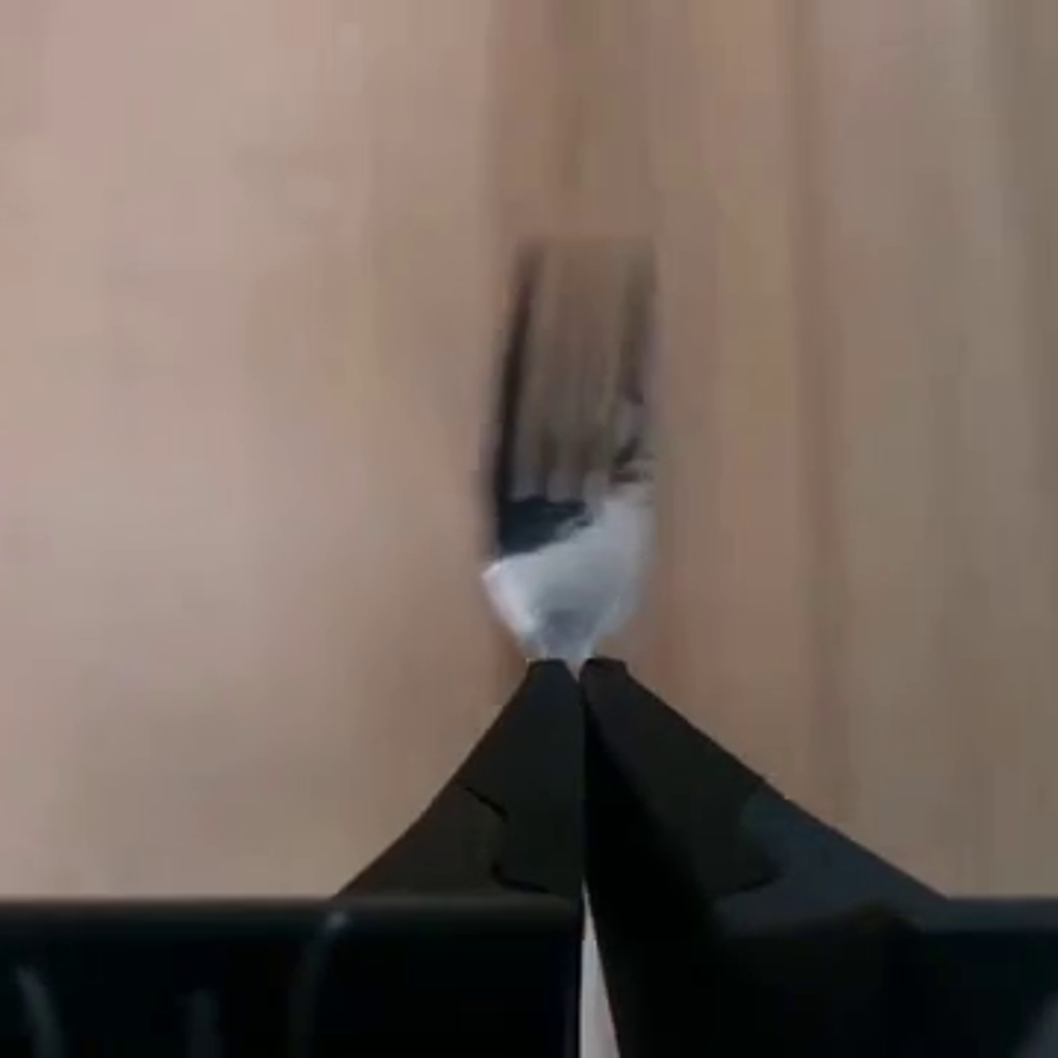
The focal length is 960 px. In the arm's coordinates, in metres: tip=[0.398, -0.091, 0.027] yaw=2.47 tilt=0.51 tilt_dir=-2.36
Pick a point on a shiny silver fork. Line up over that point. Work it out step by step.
Shiny silver fork: pixel (571, 454)
Spot straight below the gripper: (553, 693)
Gap right in the picture ~ 0.003 m
Gap up in the picture ~ 0.035 m
Picture right, in the arm's axes = (cos(yaw), sin(yaw)) = (cos(2.47), sin(2.47)) = (-0.783, 0.622)
Picture up, in the arm's axes = (-sin(yaw), cos(yaw)) = (-0.622, -0.783)
Move = gap right * picture right + gap up * picture up = 0.003 * (-0.783, 0.622) + 0.035 * (-0.622, -0.783) = (-0.024, -0.026) m
Goal = tip + move = (0.398, -0.091) + (-0.024, -0.026) = (0.374, -0.117) m
Length of the move = sqrt((-0.024)**2 + (-0.026)**2) = 0.035 m
Already lined up (within 0.02 m)? 0.035 >= 0.02, so no
